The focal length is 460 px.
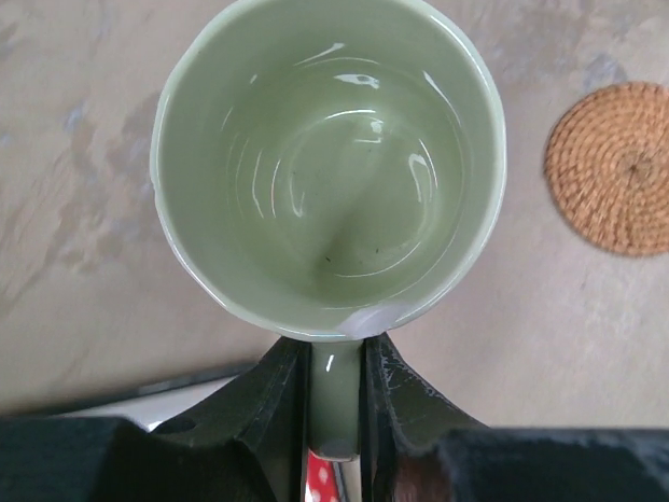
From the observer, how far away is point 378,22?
4.60 inches

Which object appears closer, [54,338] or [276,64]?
[276,64]

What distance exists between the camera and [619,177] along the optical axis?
10.61 inches

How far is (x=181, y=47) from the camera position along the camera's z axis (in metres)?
0.31

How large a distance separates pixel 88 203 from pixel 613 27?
1.164 ft

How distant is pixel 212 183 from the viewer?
0.13m

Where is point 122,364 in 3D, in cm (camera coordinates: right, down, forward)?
(-13.1, 7.0, 29.3)

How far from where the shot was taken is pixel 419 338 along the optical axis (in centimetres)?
27.6

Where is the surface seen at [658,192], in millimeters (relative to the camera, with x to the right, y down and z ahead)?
(196, -35, 266)

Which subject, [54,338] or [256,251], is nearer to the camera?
[256,251]

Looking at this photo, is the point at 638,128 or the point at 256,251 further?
the point at 638,128

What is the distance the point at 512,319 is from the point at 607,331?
5.7 cm

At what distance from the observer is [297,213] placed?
5.84 inches

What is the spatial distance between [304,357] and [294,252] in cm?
4.4

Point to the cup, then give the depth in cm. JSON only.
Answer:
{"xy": [329, 166], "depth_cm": 14.8}

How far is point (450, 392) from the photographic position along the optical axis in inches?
10.67

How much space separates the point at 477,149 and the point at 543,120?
0.654 feet

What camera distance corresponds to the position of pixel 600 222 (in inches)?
10.56

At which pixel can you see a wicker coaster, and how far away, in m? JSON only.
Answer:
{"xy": [636, 168], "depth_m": 0.269}
